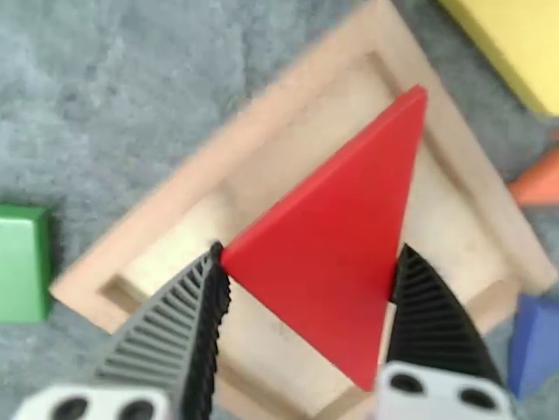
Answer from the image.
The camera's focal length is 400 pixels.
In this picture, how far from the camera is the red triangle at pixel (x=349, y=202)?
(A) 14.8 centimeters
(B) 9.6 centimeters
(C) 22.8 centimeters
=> (B) 9.6 centimeters
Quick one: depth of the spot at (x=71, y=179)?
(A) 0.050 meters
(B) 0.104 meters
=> (B) 0.104 meters
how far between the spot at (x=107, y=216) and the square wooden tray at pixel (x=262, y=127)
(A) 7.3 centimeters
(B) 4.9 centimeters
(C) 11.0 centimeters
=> (B) 4.9 centimeters
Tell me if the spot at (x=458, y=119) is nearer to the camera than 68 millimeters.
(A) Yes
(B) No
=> (B) No
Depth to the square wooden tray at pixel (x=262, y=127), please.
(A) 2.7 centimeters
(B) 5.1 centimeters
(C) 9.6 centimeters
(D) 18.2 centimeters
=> (C) 9.6 centimeters
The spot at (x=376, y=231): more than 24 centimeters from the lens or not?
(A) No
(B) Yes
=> (A) No
